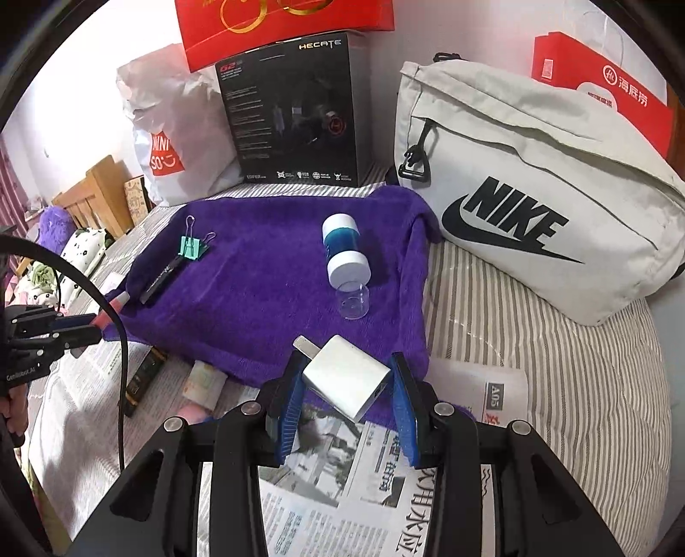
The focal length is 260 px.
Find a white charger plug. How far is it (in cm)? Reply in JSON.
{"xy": [341, 374], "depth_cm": 10.1}
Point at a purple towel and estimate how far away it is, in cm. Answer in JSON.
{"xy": [236, 308], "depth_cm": 23.3}
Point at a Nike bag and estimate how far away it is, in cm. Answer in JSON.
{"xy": [531, 175], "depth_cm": 16.5}
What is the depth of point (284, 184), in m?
0.403
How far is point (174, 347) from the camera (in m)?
0.176
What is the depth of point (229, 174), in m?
0.401
